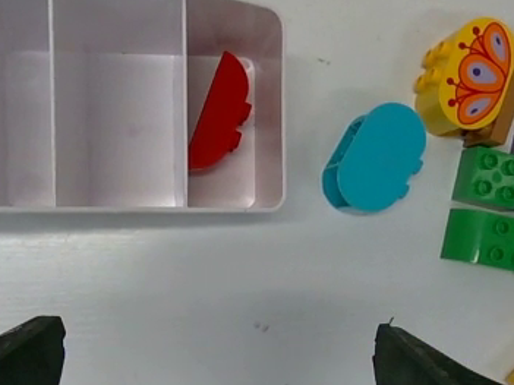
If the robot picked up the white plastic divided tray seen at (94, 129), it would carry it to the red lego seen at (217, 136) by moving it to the right in the frame.
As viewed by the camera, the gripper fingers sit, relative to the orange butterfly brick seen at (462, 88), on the left.
